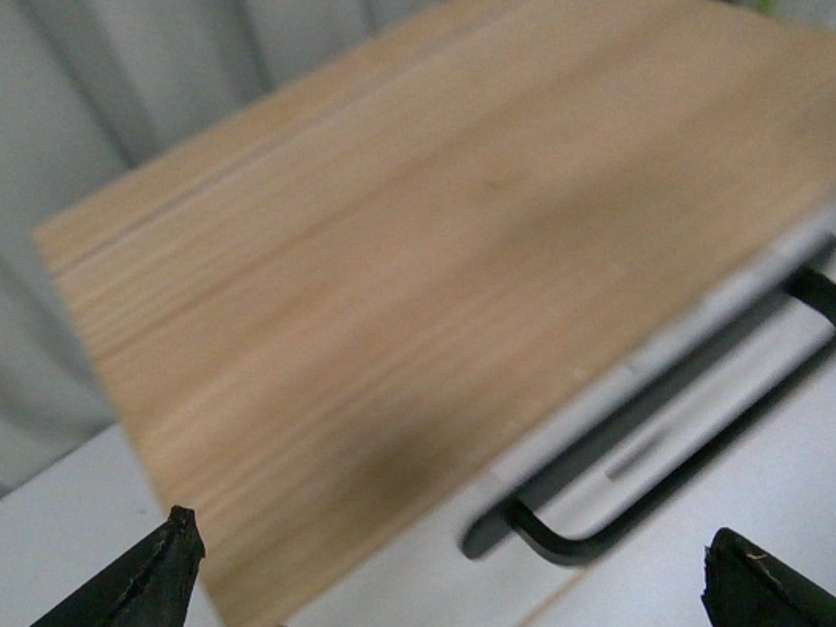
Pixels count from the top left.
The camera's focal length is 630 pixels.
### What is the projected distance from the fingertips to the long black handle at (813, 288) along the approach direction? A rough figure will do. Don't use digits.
seventeen centimetres

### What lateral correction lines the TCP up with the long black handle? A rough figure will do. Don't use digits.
right by seventeen centimetres

